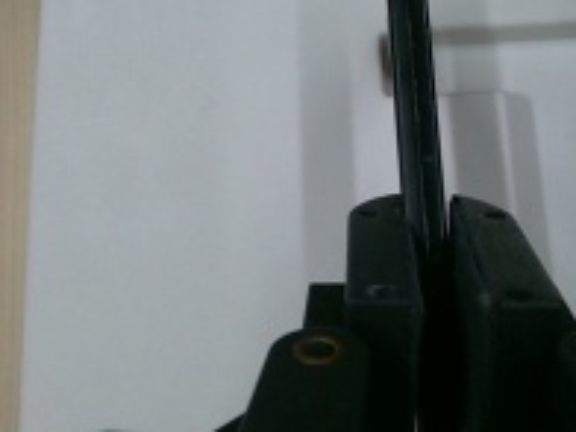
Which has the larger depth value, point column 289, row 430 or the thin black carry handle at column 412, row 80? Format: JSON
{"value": "thin black carry handle at column 412, row 80"}
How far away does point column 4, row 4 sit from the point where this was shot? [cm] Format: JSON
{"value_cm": 32.8}
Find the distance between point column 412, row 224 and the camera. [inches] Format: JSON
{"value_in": 4.0}
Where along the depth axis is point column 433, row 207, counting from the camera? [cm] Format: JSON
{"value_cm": 10.1}
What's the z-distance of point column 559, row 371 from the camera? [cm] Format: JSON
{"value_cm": 6.6}
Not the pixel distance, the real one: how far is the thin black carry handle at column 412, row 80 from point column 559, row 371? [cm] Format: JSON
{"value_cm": 5.9}
